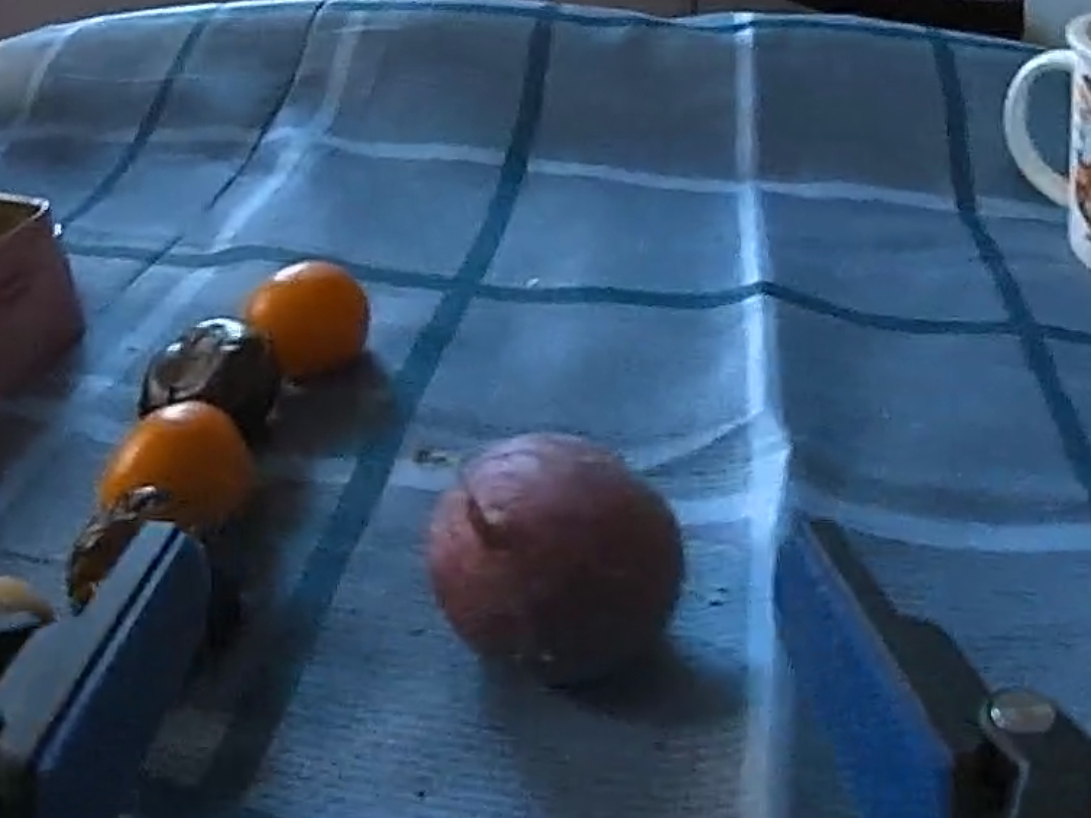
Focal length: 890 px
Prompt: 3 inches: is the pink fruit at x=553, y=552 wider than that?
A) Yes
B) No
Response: B

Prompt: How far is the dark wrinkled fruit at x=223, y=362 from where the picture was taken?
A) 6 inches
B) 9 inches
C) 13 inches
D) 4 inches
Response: B

